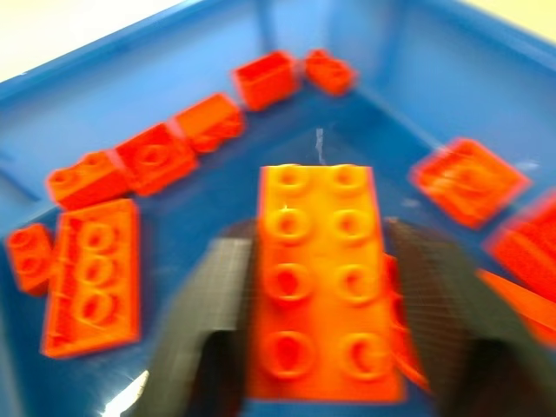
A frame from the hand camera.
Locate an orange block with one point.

<321, 278>

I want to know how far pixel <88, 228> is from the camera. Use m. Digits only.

0.151

